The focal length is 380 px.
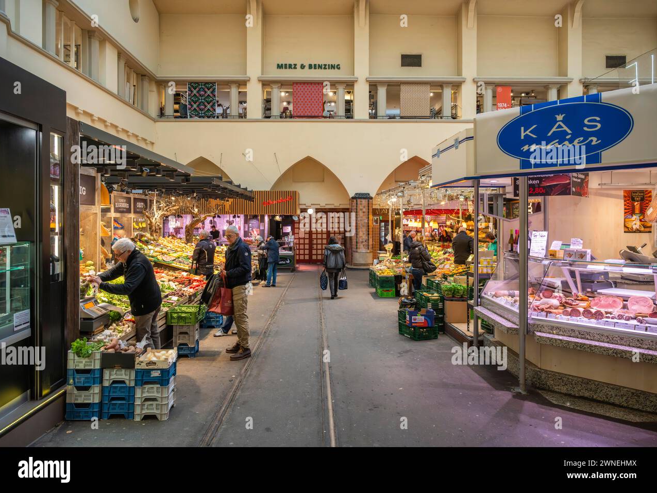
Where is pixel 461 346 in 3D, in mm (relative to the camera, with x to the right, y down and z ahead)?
(2063, 1550, 5918)

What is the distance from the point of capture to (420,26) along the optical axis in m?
17.3

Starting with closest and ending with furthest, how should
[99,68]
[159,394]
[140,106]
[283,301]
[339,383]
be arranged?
[159,394] < [339,383] < [283,301] < [99,68] < [140,106]

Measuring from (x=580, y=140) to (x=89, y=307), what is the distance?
549 cm

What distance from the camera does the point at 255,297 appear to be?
1019 centimetres

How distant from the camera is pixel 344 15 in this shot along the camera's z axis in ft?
56.5

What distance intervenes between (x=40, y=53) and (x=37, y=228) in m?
8.75

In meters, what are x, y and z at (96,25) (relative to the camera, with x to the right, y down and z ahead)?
(-7.10, -6.75, 11.65)

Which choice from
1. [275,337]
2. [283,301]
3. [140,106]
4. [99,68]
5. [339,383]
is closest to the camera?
[339,383]

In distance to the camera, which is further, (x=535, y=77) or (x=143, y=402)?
(x=535, y=77)

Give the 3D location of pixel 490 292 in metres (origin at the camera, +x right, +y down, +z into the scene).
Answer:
(2.30, 0.65, 5.43)

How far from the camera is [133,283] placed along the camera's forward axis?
4184 millimetres

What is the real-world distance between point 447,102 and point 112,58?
1337 cm

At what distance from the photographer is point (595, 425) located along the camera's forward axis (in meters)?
3.48

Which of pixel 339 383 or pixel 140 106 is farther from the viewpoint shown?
pixel 140 106

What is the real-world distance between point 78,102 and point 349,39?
37.8ft

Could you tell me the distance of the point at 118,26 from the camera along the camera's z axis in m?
13.1

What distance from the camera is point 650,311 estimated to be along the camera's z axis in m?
3.89

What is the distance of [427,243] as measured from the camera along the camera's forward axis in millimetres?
15569

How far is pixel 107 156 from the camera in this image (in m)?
5.09

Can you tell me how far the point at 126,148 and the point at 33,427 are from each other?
3195 mm

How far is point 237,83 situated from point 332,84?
13.9 feet
